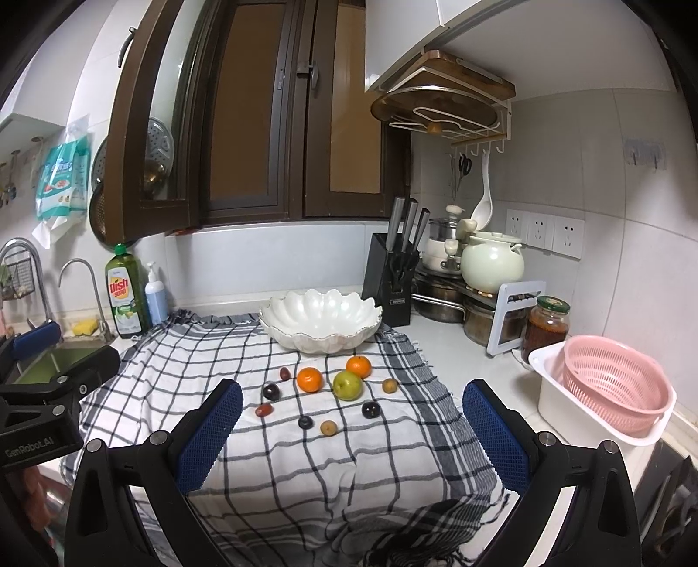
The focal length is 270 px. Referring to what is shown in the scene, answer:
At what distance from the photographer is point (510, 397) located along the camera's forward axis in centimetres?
40.2

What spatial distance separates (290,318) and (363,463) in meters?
0.452

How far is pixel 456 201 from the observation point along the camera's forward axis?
728 mm

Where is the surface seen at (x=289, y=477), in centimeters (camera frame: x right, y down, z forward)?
(-7.6, 21.3, 26.6)

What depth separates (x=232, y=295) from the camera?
0.720 metres

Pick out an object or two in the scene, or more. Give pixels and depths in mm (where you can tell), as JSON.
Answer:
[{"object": "knife block", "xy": [390, 279], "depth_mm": 651}, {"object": "checked cloth", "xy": [331, 475], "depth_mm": 273}, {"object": "green apple", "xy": [347, 385], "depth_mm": 402}, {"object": "empty white scalloped bowl", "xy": [320, 320], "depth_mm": 692}, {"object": "jar", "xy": [545, 322], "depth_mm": 453}, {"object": "pink colander", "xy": [615, 384]}]

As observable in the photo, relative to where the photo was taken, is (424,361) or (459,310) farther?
(459,310)

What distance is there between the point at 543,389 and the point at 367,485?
1.006 feet

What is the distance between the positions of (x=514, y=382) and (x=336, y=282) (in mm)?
562

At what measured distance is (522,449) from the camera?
62mm

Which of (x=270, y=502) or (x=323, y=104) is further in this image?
(x=323, y=104)

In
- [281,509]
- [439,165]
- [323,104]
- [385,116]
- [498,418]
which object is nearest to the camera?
[498,418]

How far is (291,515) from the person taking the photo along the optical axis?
0.224 m

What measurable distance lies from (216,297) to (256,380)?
0.370 metres

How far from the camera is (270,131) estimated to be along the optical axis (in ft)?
2.371

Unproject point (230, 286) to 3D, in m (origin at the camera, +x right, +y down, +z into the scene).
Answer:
(-0.348, -0.038, 0.711)

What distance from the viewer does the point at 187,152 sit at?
1.728 ft

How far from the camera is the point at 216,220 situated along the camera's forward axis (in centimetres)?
74.9
